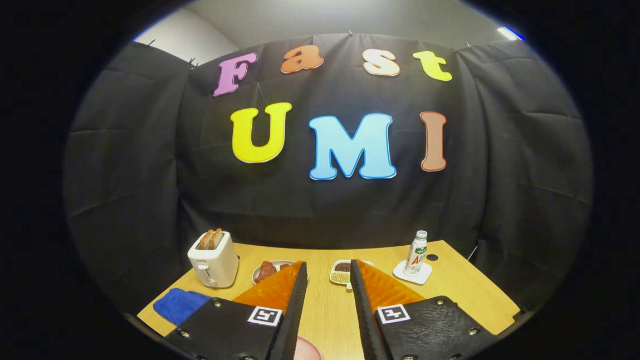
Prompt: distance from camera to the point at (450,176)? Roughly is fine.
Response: 28 inches from the camera.

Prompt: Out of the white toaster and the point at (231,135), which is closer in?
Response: I'd say the white toaster.

